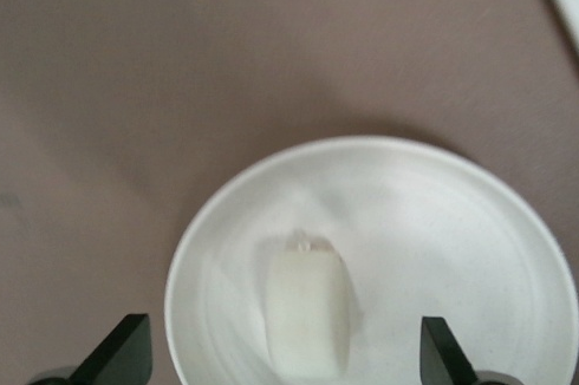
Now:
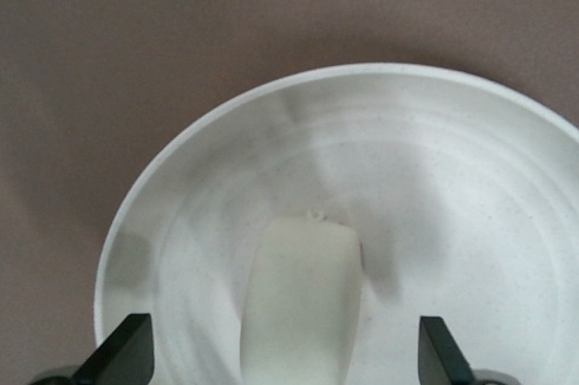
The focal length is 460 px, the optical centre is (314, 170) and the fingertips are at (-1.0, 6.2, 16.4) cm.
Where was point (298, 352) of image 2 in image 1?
[305, 344]
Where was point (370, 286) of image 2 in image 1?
[357, 289]
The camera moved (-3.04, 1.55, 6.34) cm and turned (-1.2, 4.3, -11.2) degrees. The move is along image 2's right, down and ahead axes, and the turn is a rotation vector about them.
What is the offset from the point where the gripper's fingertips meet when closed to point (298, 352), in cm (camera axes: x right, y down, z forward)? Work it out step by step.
In image 1: (305, 344)
Lens distortion: small
With the camera's turn undone = (305, 344) rotated by (1.2, -4.3, 11.2) degrees = (238, 326)
Parallax in x = 238 - 298 = -60 px
Pixels from centre = 238 - 314 = -76 px
Depth = (focal length × move right - pixels from centre × move ahead) / parallax = (460 × (-3.04) - (-76) × 6.34) / (-60) = (-1398.4 - (-481.84)) / (-60) = -916.56 / (-60) = 15.3 cm
Right of the camera = (x - centre x) × depth / focal length = (298 - 314) × 15.3 / 460 = -0.5 cm
Down from the camera = (y - centre y) × depth / focal length = (352 - 170) × 15.3 / 460 = 6.1 cm
From the fingertips = (right, down, depth) - fingertips = (-0.5, 6.1, 15.3) - (-1.0, 6.2, 16.4) = (0.5, -0.1, -1.1) cm
Would closing now pinch that exact spot? yes
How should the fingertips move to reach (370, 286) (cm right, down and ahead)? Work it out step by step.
In image 1: (357, 289)
Lens distortion: small
With the camera's turn undone = (357, 289) rotated by (1.2, -4.3, 11.2) degrees = (300, 281)
Parallax in x = 300 - 370 = -70 px
Pixels from centre = 300 - 314 = -14 px
Depth = (focal length × move right - pixels from centre × move ahead) / parallax = (460 × (-3.04) - (-14) × 6.34) / (-70) = (-1398.4 - (-88.76)) / (-70) = -1309.64 / (-70) = 18.7 cm
Right of the camera = (x - centre x) × depth / focal length = (370 - 314) × 18.7 / 460 = 2.3 cm
Down from the camera = (y - centre y) × depth / focal length = (286 - 170) × 18.7 / 460 = 4.7 cm
From the fingertips = (right, down, depth) - fingertips = (2.3, 4.7, 18.7) - (-1.0, 6.2, 16.4) = (3.3, -1.5, 2.3) cm
Would closing now pinch that exact spot? no
